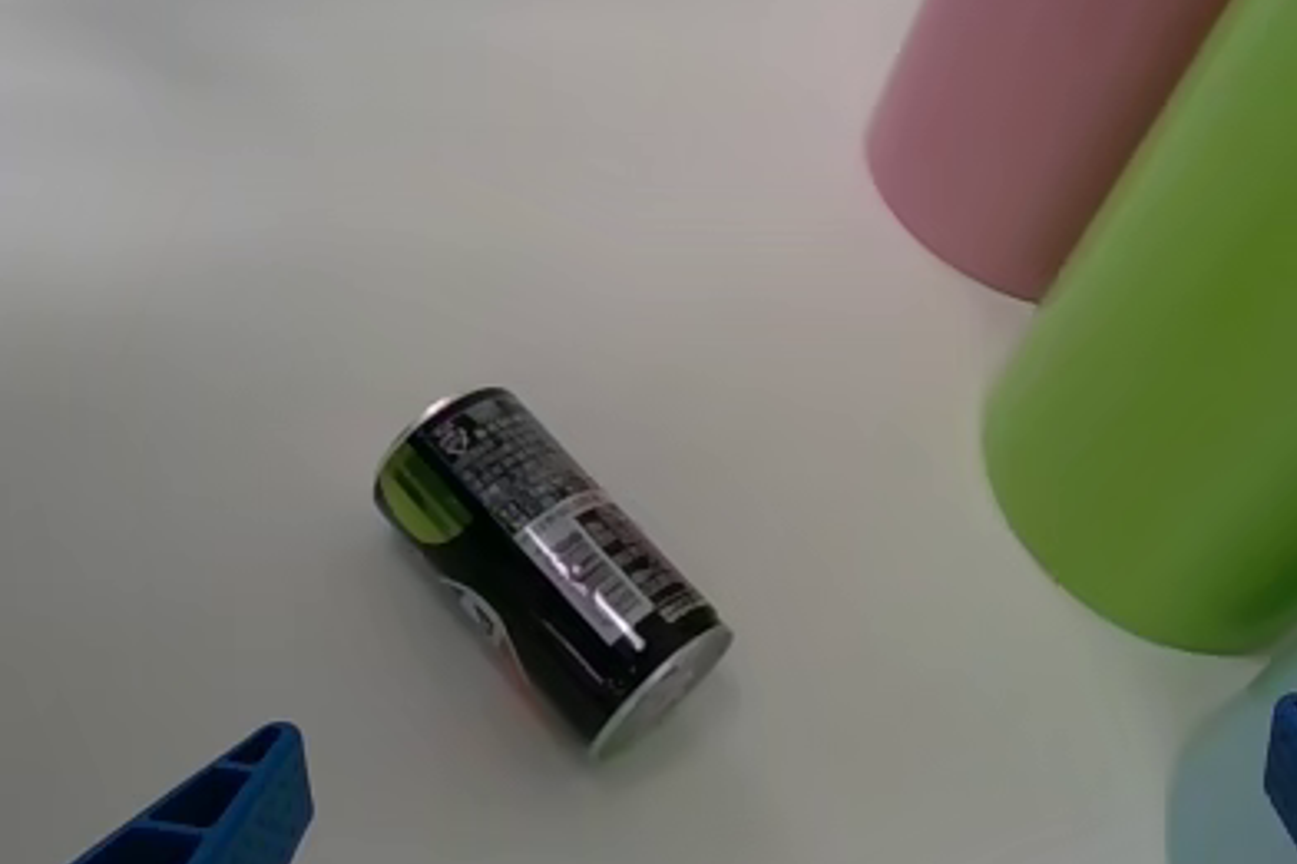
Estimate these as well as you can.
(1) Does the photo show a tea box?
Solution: No.
